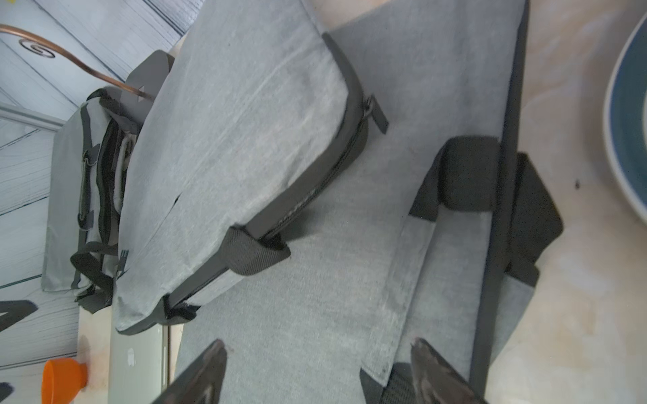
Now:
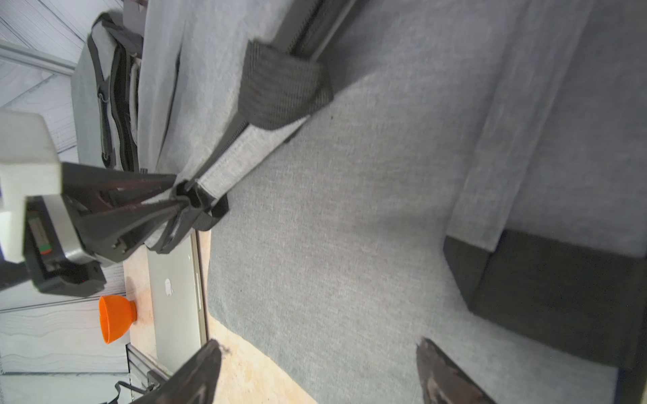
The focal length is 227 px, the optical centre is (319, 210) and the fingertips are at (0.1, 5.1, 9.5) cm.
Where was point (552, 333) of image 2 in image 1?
out of view
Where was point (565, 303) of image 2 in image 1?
out of view
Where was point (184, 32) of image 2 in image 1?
[185, 187]
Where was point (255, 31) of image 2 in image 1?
[235, 218]
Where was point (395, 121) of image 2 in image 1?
[332, 274]
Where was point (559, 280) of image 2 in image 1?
out of view
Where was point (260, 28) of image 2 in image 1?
[238, 218]
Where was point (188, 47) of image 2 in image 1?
[186, 196]
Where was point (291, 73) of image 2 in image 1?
[259, 253]
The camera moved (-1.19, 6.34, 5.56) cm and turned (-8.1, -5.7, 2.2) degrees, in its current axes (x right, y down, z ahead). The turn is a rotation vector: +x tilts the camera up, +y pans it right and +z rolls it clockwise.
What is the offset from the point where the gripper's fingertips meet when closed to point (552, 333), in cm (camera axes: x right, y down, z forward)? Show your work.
Same point in image 1: out of view, so can't triangulate
Depth ≈ 8.2 cm
Right of the camera ≈ 8.5 cm
Down from the camera ≈ 4.1 cm
Offset = (right, down, depth) − fingertips = (8.5, 4.1, 8.2) − (0.1, 5.1, 9.5) = (8.4, -1.0, -1.3) cm
If I closed now, would that point be between the fingertips? no
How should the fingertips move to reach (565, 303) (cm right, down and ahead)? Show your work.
Same point in image 1: out of view, so can't triangulate
Depth ≈ 8.0 cm
Right of the camera ≈ 8.8 cm
Down from the camera ≈ 3.0 cm
Offset = (right, down, depth) − fingertips = (8.8, 3.0, 8.0) − (0.1, 5.1, 9.5) = (8.7, -2.1, -1.5) cm
If I closed now, would that point be between the fingertips? no
